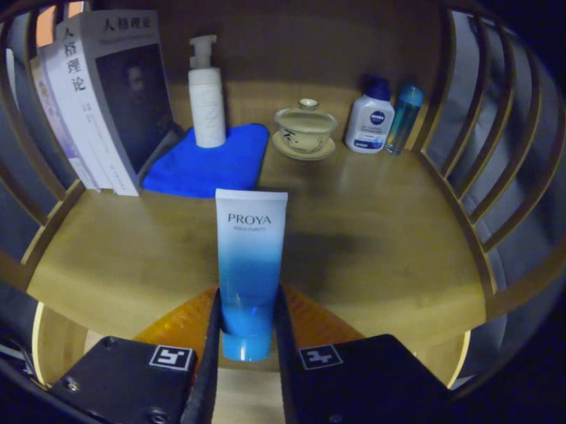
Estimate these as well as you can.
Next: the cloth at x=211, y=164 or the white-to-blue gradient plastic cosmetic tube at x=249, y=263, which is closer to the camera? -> The white-to-blue gradient plastic cosmetic tube is closest.
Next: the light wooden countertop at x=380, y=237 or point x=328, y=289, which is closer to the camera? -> Point x=328, y=289 is closest.
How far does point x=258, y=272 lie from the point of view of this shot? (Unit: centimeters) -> The camera is 12.0 cm from point x=258, y=272.
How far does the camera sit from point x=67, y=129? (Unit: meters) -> Looks like 0.142 m.
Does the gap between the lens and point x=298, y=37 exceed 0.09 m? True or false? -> True
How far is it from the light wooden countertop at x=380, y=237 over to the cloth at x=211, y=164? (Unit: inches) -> roughly 8.3 in
